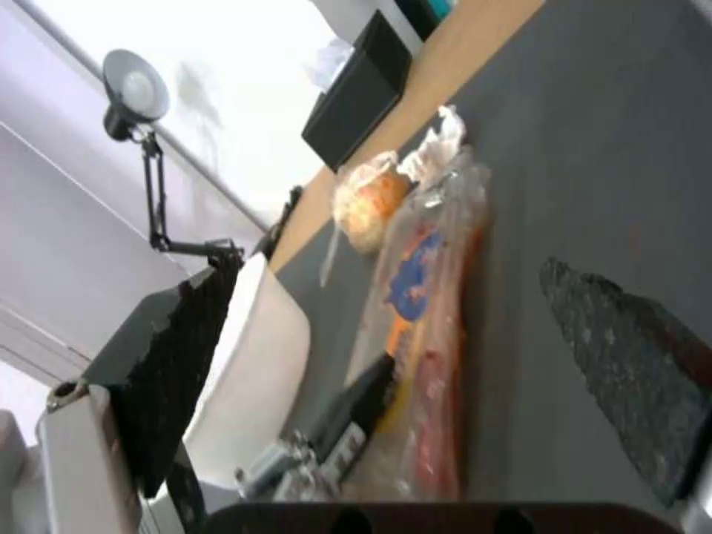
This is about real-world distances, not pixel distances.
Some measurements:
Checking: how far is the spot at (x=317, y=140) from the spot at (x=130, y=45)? 55.0 cm
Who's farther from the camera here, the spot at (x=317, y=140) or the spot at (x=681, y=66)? the spot at (x=317, y=140)
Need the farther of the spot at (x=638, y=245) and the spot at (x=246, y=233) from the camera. the spot at (x=246, y=233)
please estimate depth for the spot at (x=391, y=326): 26.1 cm
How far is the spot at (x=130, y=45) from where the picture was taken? 88.8 cm
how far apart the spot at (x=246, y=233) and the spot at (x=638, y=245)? 109.3 cm
